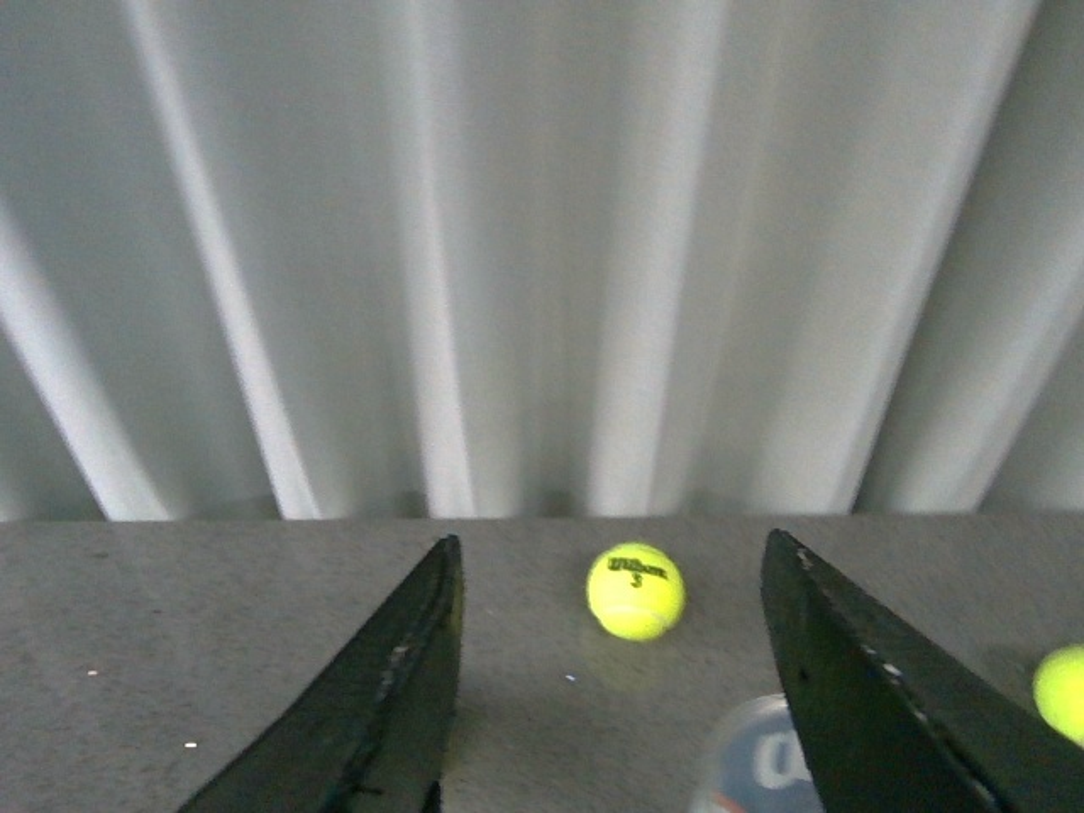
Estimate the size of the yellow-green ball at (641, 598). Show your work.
Actual size ≈ 6.8 cm
Opposite edges: (606, 553), (666, 630)
Apparent size = √((666 - 606)² + (630 - 553)²) = 98 px
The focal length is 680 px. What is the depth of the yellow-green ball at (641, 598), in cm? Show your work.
Depth = focal length · actual size / apparent size = 680 · 6.8 / 98 = 47.2 cm
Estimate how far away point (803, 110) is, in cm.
41.9
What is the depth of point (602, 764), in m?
0.429
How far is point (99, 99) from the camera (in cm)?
40.8
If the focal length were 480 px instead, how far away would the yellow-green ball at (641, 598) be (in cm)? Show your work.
Depth = focal length · actual size / apparent size = 480 · 6.8 / 98 = 33.3 cm
